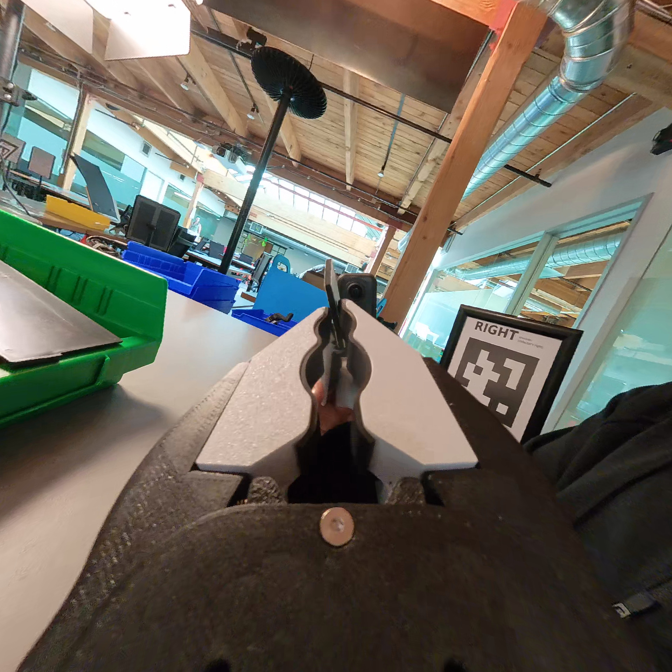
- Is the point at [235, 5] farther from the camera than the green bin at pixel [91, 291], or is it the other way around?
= point at [235, 5]
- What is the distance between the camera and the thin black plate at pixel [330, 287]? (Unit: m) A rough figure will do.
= 0.13
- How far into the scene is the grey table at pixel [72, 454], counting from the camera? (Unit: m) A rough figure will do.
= 0.17
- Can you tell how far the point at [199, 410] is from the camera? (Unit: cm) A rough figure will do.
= 8
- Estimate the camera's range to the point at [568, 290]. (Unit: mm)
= 3812
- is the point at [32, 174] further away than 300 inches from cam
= No.
